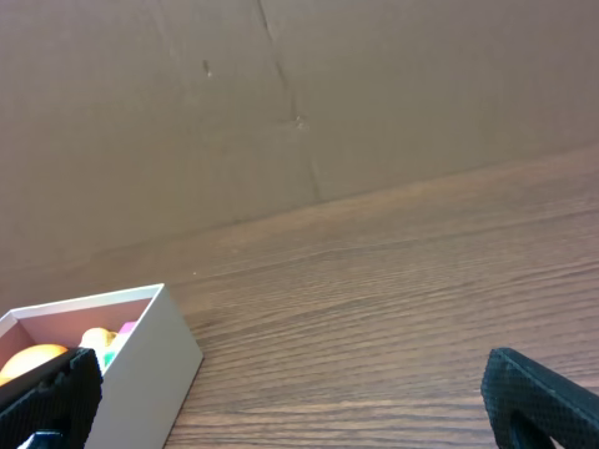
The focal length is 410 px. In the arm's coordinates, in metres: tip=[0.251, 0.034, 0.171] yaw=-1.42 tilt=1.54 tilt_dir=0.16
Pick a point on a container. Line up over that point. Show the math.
Container: at (160, 362)
Spot straight below the gripper: below the image
Offset right in the image: about -0.152 m
Offset up in the image: about 0.175 m
Image right, in the arm's axes = (cos(yaw), sin(yaw)) = (cos(-1.42), sin(-1.42)) = (0.150, -0.989)
Image up, in the arm's axes = (-sin(yaw), cos(yaw)) = (0.989, 0.150)
Move = offset right * image right + offset up * image up = -0.152 * (0.150, -0.989) + 0.175 * (0.989, 0.150) = (0.150, 0.177) m
New position = tip + move = (0.251, 0.034) + (0.150, 0.177) = (0.401, 0.211) m
Distance to move = sqrt(0.150^2 + 0.177^2) = 0.232 m
Lined up before moving (within 0.02 m)? 0.232 >= 0.02, so no
